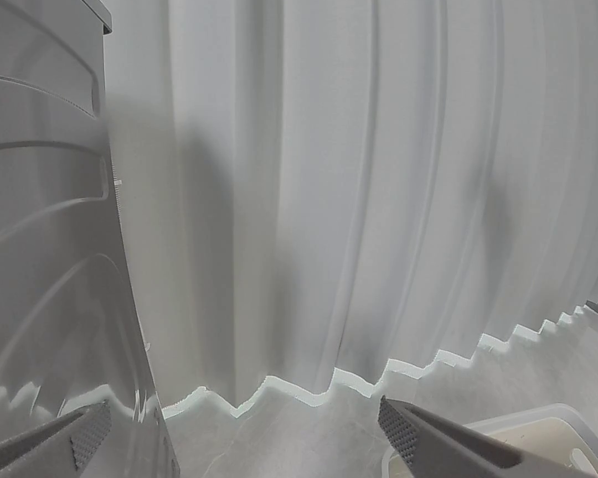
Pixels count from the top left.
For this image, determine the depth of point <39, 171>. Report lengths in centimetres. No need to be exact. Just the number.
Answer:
13
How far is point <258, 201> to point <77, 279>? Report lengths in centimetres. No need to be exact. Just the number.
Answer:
39
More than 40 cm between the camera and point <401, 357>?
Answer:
Yep.
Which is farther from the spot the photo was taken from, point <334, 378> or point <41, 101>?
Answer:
point <334, 378>
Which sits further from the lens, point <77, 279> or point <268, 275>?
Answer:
point <268, 275>
